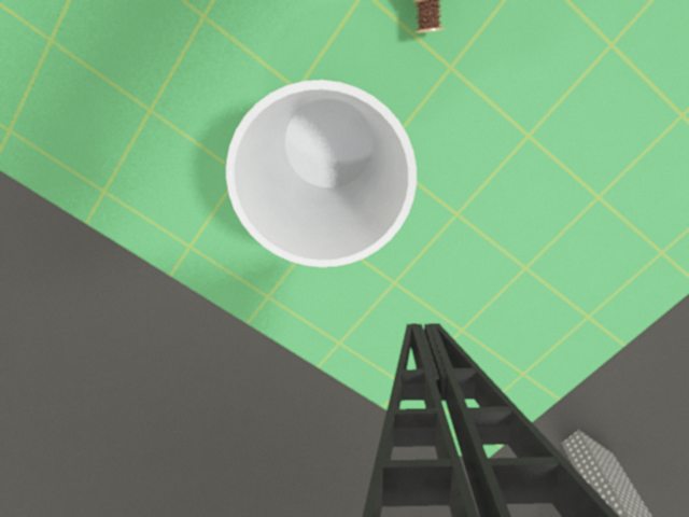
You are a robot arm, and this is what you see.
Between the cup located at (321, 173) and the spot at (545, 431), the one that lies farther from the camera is the spot at (545, 431).
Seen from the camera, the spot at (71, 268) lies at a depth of 1.2 m.
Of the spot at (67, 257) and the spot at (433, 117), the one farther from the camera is the spot at (67, 257).
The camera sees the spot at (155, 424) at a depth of 1.4 m.
